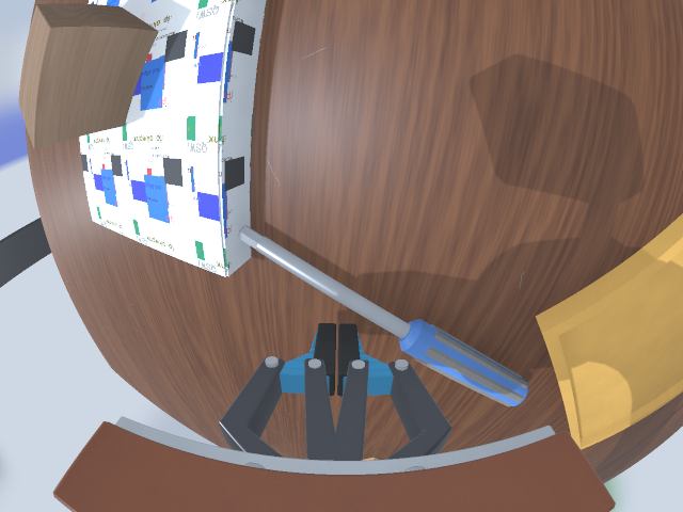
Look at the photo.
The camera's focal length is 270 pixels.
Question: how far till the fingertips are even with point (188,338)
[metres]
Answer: ~0.059 metres.

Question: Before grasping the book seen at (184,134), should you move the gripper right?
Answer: No.

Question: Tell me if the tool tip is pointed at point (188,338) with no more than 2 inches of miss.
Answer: No.

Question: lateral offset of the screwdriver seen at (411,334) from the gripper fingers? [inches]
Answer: Right: 1.2 inches.

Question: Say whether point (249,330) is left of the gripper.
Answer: Yes.

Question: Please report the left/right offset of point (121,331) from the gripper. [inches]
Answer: Left: 11.2 inches.

